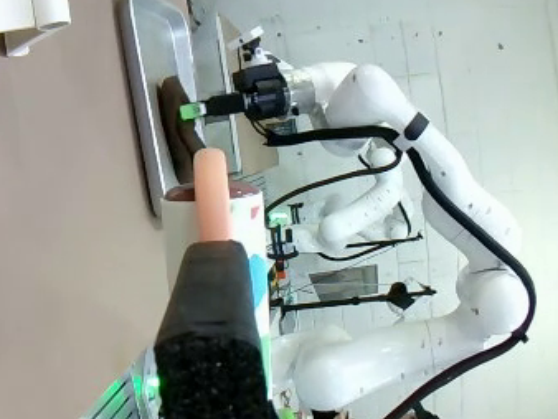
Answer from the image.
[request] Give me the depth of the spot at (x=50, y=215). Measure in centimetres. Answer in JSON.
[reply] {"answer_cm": 53.7}
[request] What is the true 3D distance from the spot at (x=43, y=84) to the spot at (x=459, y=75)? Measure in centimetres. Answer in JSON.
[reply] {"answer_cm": 381.4}
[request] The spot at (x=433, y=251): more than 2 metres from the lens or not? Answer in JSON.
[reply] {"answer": true}
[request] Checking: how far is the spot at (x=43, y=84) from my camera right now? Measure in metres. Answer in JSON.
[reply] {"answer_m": 0.555}
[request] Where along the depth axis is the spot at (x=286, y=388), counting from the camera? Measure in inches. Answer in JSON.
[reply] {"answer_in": 42.4}
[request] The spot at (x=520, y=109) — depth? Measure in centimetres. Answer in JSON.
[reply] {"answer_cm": 387.9}
